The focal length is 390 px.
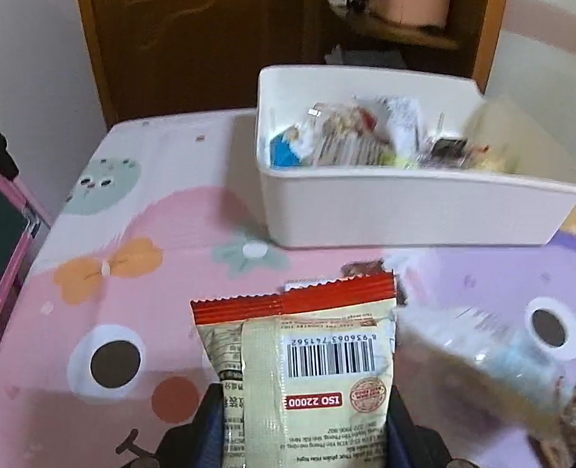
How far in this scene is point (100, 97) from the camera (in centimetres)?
144.7

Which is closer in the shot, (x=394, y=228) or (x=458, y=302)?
(x=458, y=302)

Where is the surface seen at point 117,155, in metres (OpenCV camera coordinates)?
(-0.224, -0.110, 0.470)

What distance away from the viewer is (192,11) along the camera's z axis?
4.166 ft

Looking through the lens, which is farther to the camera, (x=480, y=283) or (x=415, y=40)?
(x=415, y=40)

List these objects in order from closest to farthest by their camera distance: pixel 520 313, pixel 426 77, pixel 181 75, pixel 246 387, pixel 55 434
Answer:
pixel 246 387, pixel 55 434, pixel 520 313, pixel 426 77, pixel 181 75

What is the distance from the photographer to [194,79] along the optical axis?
4.810 ft

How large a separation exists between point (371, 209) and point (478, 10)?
0.801m

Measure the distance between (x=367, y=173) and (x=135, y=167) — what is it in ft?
0.991

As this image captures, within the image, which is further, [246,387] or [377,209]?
[377,209]

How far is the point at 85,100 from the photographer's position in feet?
4.347

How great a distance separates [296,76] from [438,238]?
0.867ft

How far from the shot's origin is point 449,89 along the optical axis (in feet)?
1.519

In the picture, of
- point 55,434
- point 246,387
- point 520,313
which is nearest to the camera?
point 246,387

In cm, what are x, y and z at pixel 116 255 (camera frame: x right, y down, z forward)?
(-16.0, 1.6, 33.5)

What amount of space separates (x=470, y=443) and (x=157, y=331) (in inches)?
9.46

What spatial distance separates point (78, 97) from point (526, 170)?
1465 mm

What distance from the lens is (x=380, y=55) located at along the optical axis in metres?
1.281

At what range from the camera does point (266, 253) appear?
33.2 cm

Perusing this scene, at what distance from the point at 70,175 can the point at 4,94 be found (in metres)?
0.472

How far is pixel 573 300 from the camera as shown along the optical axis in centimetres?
29.1

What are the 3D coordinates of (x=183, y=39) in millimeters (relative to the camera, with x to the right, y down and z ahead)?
(-406, -782, 1344)

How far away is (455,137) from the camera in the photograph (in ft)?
1.649
